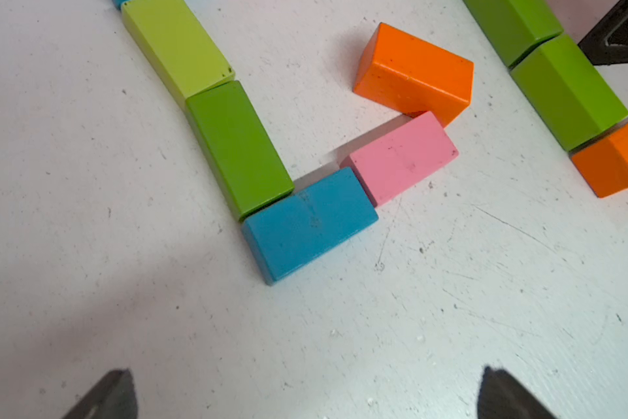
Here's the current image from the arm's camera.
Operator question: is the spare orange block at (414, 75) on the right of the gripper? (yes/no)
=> Yes.
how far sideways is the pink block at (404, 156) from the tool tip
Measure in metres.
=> Right: 0.053 metres.
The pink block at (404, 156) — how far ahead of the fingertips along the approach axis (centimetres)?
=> 14.1 centimetres.
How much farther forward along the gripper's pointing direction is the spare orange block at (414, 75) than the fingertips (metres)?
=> 0.165 metres.
